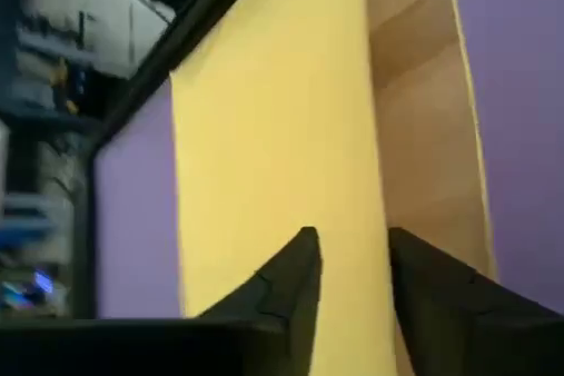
How far forward until the jaws are level with the yellow sheet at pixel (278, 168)? Use meters. A rough figure will do. Just the number.
0.11
In the photo, does the yellow sheet appear to the left of the hand? (yes/no)
yes
